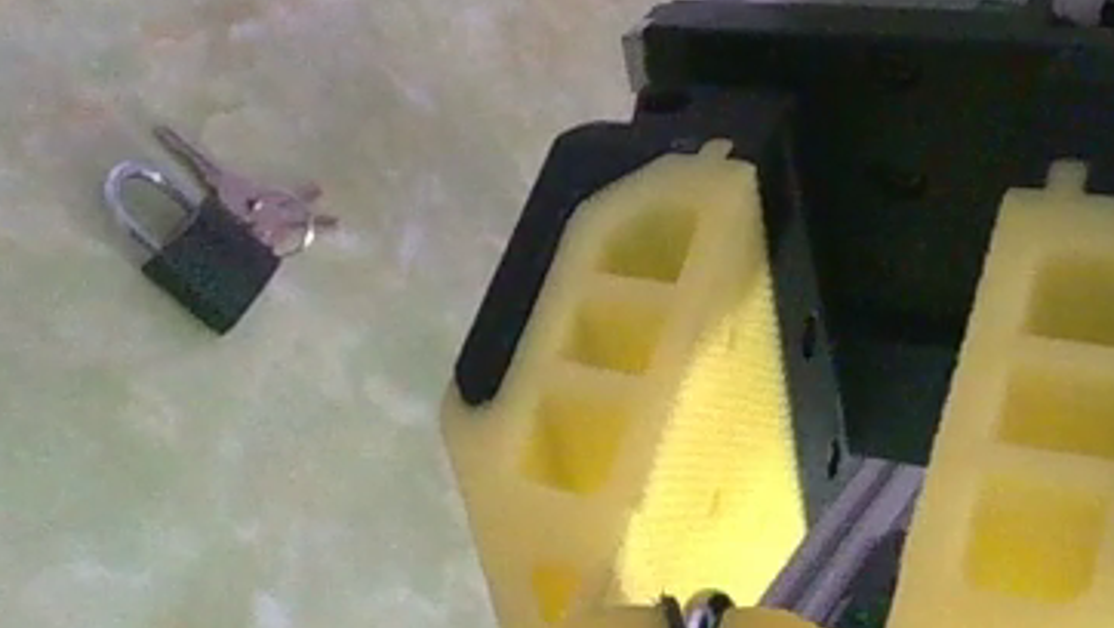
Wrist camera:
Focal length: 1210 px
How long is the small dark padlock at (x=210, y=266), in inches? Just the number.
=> 2.0
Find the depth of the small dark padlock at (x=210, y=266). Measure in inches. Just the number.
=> 12.9
